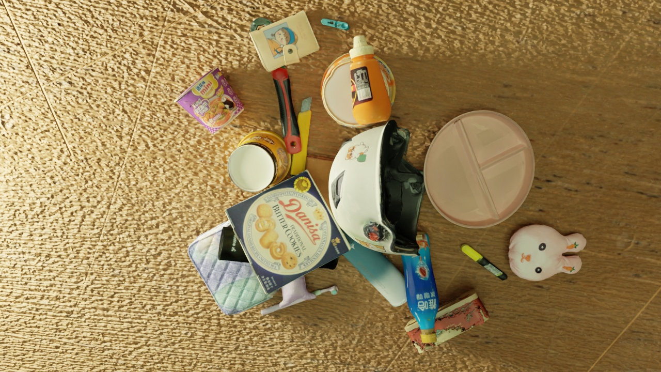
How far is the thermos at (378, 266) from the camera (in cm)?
99.2
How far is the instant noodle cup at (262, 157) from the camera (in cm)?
94.9
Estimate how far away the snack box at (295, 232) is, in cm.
91.3
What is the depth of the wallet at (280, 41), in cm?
91.6
